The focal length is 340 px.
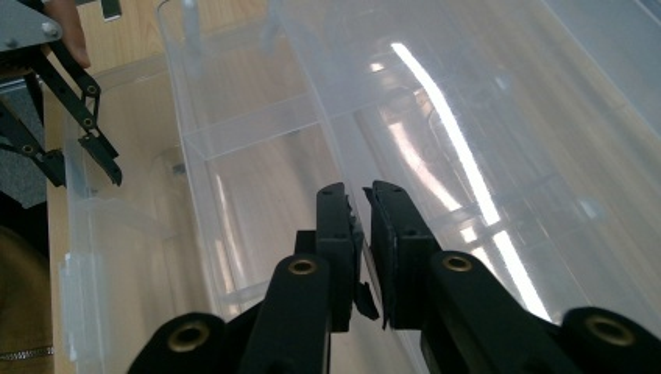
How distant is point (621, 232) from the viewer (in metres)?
0.292

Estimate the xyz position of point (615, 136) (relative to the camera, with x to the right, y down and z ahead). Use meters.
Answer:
(0.276, -0.049, 0.325)

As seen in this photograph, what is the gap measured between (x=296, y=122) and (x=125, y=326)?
0.777 feet

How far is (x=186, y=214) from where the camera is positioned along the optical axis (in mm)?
314

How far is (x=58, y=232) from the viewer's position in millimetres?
311

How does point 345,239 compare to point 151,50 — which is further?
point 151,50

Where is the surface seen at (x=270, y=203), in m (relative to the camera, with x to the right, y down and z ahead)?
(-0.055, 0.015, 0.314)

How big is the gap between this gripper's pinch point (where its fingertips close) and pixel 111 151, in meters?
0.214

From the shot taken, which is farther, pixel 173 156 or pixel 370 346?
pixel 173 156

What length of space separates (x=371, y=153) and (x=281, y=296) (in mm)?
271

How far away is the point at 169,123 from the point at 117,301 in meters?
0.178

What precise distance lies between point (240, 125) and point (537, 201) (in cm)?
29.2

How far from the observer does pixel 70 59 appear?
21.6 centimetres

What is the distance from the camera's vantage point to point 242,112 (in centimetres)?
35.5

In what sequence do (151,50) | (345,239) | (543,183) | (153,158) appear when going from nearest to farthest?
1. (345,239)
2. (543,183)
3. (153,158)
4. (151,50)

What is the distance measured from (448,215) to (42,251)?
1.413 ft

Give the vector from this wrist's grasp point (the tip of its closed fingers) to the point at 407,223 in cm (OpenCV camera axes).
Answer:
(1.0, 0.2, -3.1)

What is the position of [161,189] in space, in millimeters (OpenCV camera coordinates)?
(-162, 2, 325)

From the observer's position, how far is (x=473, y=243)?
0.947ft

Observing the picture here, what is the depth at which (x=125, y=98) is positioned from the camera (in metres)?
0.369

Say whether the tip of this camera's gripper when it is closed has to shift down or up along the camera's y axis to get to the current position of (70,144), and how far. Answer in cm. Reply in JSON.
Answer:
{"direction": "up", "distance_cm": 3.6}

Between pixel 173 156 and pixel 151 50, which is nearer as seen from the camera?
pixel 173 156

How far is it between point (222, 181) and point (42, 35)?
6.50 inches

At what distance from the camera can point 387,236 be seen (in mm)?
79

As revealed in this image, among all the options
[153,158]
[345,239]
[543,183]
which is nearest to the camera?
[345,239]

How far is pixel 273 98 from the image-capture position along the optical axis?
1.185 ft

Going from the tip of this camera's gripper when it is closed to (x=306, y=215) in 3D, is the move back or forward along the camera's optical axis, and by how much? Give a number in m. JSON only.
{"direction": "forward", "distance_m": 0.195}
